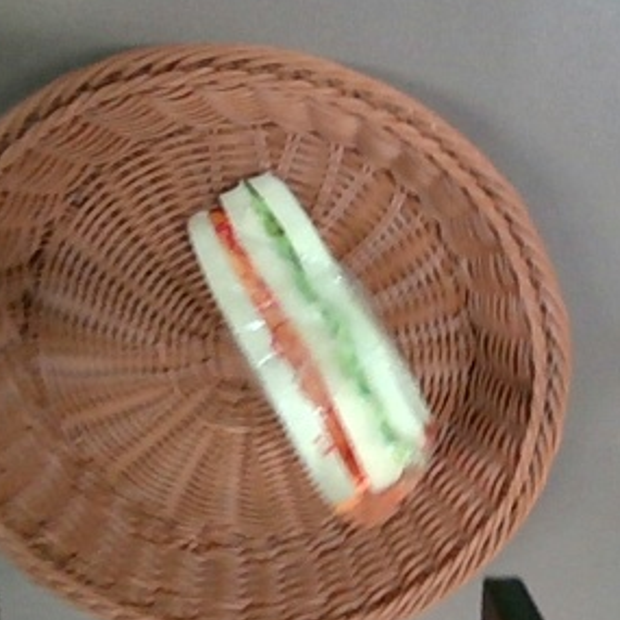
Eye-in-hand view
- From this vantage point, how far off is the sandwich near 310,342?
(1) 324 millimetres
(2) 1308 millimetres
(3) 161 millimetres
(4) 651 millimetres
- (1)
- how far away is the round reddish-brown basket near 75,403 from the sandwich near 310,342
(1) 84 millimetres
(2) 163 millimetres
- (2)
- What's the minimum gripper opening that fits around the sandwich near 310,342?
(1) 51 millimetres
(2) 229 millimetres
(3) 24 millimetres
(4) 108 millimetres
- (1)
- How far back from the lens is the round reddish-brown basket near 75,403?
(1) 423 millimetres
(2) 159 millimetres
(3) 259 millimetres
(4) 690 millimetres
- (1)
